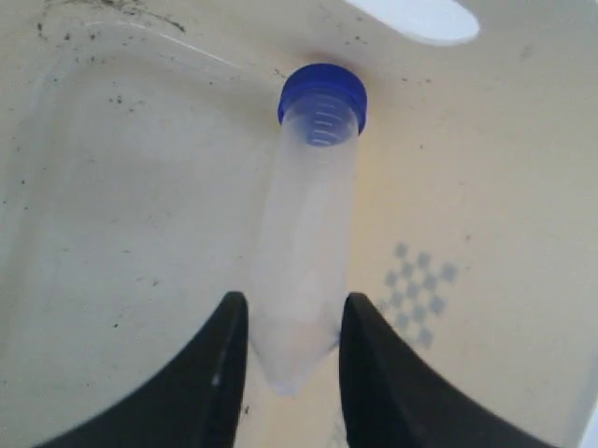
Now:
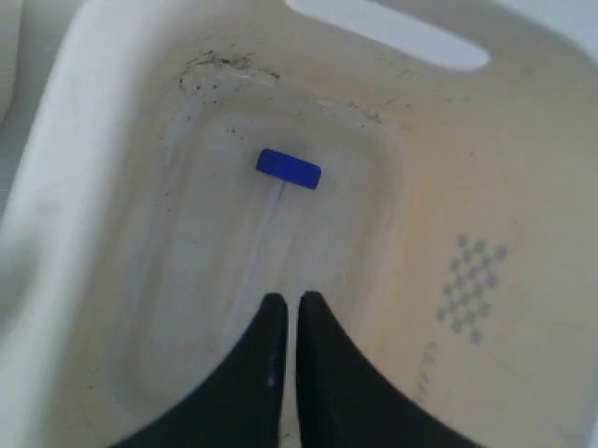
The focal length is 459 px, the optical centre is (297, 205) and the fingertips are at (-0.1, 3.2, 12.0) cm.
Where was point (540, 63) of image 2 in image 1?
[546, 42]
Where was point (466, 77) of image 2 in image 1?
[442, 51]
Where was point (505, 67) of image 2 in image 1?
[498, 43]
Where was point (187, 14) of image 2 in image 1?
out of view
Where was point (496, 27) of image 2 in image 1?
out of view
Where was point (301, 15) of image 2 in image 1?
out of view
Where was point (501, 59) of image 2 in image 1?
[495, 32]
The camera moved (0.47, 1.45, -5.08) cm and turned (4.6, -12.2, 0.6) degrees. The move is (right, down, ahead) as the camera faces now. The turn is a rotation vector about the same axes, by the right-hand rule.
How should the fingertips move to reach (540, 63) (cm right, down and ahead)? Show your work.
Match in image 1: (546, 42)
Lens distortion: small
Without the rotation = (546, 42) rotated by (-4.6, 12.2, -0.6) degrees = (680, 57)
Parallax in x = 680 - 540 = 140 px
Pixels from centre = 680 - 297 = 383 px
Depth = (focal length * move right - pixels from centre * move ahead) / parallax = (459 * 0.47 - 383 * (-5.08)) / 140 = (215.73 - (-1945.64)) / 140 = 2161.37 / 140 = 15.4 cm
Right of the camera = (x - centre x) * depth / focal length = (540 - 297) * 15.4 / 459 = 8.2 cm
Down from the camera = (y - centre y) * depth / focal length = (63 - 205) * 15.4 / 459 = -4.8 cm
Offset = (right, down, depth) - fingertips = (8.2, -4.8, 15.4) - (-0.1, 3.2, 12.0) = (8.3, -8.0, 3.4) cm
Between the fingers? no
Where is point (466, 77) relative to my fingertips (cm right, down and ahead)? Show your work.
Match in image 1: (442, 51)
Lens distortion: small
Without the rotation = (442, 51) rotated by (-4.6, 12.2, -0.6) degrees = (552, 76)
Parallax in x = 552 - 466 = 86 px
Pixels from centre = 552 - 297 = 255 px
Depth = (focal length * move right - pixels from centre * move ahead) / parallax = (459 * 0.47 - 255 * (-5.08)) / 86 = (215.73 - (-1295.4)) / 86 = 1511.13 / 86 = 17.6 cm
Right of the camera = (x - centre x) * depth / focal length = (466 - 297) * 17.6 / 459 = 6.5 cm
Down from the camera = (y - centre y) * depth / focal length = (77 - 205) * 17.6 / 459 = -4.9 cm
Offset = (right, down, depth) - fingertips = (6.5, -4.9, 17.6) - (-0.1, 3.2, 12.0) = (6.6, -8.1, 5.6) cm
Between the fingers? no
